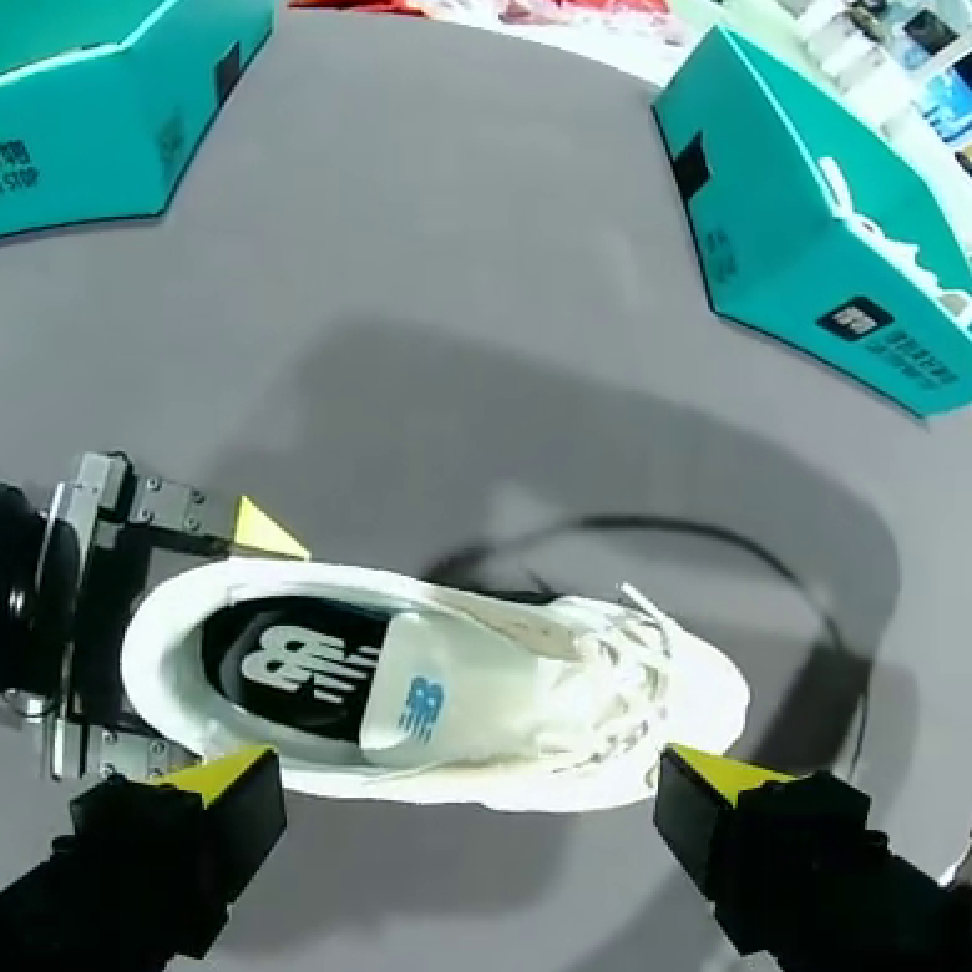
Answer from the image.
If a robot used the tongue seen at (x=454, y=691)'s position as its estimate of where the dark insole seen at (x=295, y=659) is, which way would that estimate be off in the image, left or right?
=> right
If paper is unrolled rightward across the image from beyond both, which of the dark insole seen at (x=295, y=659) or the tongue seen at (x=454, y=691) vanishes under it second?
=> the tongue
